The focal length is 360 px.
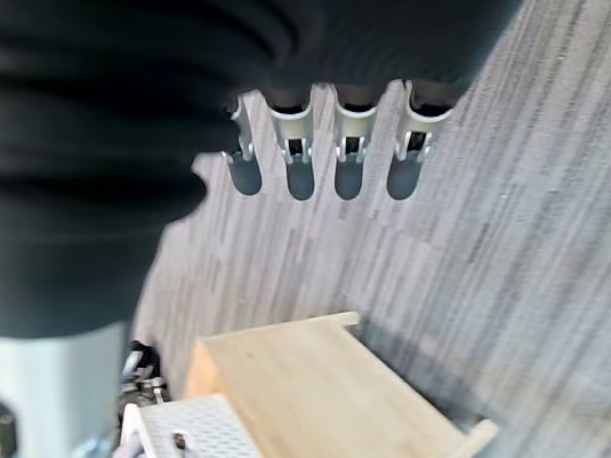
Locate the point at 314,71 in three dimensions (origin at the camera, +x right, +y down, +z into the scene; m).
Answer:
(0.002, -0.034, 0.079)

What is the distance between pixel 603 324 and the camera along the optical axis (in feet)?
1.674

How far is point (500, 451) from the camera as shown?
601 millimetres

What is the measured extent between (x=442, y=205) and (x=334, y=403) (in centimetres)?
40.6

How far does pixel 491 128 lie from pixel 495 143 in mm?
26

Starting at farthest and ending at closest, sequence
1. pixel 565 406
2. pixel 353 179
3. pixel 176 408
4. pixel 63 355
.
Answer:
pixel 565 406, pixel 176 408, pixel 353 179, pixel 63 355

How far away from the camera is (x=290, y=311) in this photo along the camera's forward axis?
0.994 metres

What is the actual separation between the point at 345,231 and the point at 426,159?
24.8 cm

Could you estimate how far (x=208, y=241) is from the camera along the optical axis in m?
1.306

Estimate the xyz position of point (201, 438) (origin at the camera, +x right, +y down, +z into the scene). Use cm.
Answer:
(-13.4, 26.9, 45.2)

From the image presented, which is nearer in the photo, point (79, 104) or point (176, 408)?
point (79, 104)

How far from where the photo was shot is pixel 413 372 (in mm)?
721

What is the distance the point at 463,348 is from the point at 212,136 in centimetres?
70.3

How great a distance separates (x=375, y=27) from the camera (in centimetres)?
7.1

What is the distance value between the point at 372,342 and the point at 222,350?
1.167 feet

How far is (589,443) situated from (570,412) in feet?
0.155

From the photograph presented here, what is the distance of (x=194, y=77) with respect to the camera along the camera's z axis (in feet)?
0.191

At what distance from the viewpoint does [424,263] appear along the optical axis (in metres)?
0.708

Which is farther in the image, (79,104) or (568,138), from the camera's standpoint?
(568,138)

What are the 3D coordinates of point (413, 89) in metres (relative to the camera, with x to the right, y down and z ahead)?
(0.033, -0.042, 0.111)

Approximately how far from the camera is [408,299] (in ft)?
2.400

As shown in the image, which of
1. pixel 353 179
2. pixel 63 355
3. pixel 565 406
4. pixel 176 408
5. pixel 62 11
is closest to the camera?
pixel 62 11
